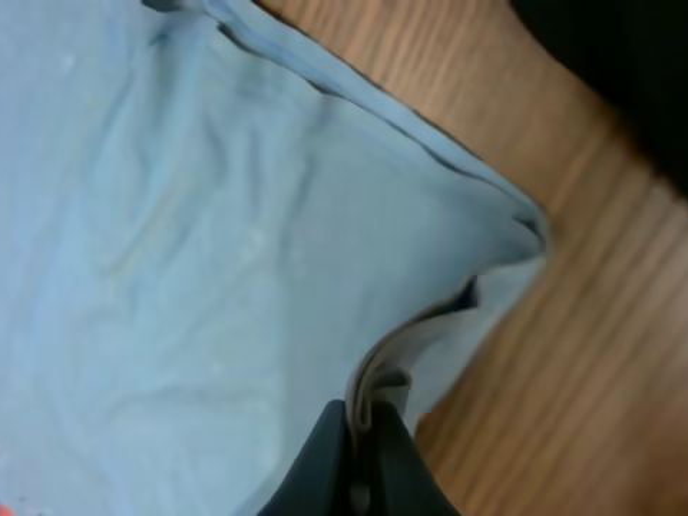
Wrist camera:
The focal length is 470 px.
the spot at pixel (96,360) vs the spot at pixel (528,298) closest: The spot at pixel (528,298)
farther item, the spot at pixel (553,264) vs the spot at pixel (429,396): The spot at pixel (429,396)
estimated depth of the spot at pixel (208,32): 8 inches
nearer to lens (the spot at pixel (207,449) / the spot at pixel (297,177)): The spot at pixel (297,177)
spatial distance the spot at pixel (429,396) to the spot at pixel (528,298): 3 inches
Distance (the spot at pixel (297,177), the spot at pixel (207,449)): 7 inches
